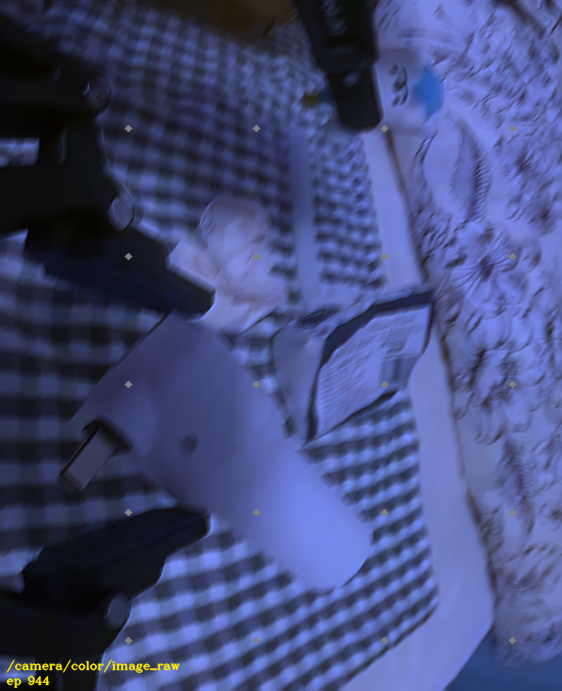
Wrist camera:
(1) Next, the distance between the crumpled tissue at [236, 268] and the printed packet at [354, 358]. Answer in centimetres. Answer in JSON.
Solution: {"answer_cm": 8.7}
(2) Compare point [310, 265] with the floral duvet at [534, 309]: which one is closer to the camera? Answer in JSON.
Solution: {"answer": "point [310, 265]"}
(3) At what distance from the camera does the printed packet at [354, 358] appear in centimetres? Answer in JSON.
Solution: {"answer_cm": 25.4}
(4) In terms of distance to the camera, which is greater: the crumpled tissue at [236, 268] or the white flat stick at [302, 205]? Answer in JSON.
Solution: {"answer": "white flat stick"}
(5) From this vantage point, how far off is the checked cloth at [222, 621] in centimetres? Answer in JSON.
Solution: {"answer_cm": 20.0}
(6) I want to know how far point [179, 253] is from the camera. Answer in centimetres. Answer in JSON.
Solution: {"answer_cm": 23.7}
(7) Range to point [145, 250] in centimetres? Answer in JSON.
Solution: {"answer_cm": 8.8}
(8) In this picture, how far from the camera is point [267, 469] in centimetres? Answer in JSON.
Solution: {"answer_cm": 11.6}
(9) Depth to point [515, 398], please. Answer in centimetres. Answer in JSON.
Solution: {"answer_cm": 39.8}
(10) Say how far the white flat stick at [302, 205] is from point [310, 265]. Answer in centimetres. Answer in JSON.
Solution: {"answer_cm": 5.4}
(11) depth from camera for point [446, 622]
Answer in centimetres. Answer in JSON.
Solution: {"answer_cm": 36.0}
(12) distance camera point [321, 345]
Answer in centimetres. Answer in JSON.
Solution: {"answer_cm": 22.1}
